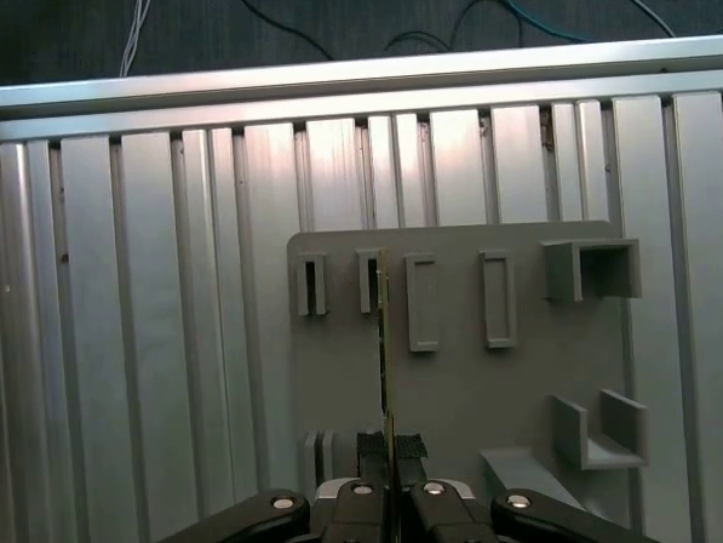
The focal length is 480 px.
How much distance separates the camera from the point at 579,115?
0.309m

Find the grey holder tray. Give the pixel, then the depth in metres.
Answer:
(482, 410), 0.300 metres

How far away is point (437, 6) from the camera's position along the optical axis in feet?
3.765

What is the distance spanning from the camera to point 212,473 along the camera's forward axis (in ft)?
1.003

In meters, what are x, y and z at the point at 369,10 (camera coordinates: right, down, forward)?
(0.020, -0.628, 1.146)

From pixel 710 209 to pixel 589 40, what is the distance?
1.048 m

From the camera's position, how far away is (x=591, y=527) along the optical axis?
0.313 feet

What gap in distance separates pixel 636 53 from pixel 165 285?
33.8 centimetres

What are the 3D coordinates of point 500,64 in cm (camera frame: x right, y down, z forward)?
(8.9, -13.2, 30.7)

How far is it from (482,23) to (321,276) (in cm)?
110.4

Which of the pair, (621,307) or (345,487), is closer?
(345,487)

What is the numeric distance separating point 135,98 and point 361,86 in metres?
0.146

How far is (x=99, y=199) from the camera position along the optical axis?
0.307 m

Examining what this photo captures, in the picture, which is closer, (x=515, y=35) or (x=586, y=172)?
(x=586, y=172)

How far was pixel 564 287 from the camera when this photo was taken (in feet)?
0.899

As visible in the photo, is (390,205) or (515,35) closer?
(390,205)

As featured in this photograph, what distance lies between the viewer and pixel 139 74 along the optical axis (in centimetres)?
114.7

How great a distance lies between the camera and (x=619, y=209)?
310mm
